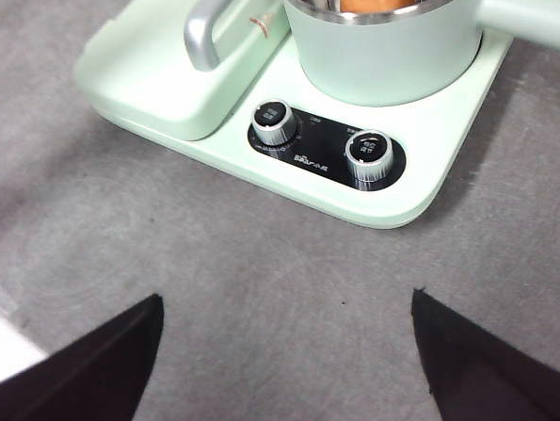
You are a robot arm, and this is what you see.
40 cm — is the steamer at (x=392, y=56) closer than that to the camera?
yes
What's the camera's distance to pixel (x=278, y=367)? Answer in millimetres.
~316 mm
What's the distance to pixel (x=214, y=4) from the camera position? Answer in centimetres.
~33.8 cm
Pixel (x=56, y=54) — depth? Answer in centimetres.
~58.3 cm
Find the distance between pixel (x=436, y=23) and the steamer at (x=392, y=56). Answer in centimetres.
~3.4 cm
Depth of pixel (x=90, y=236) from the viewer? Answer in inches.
~16.5 in
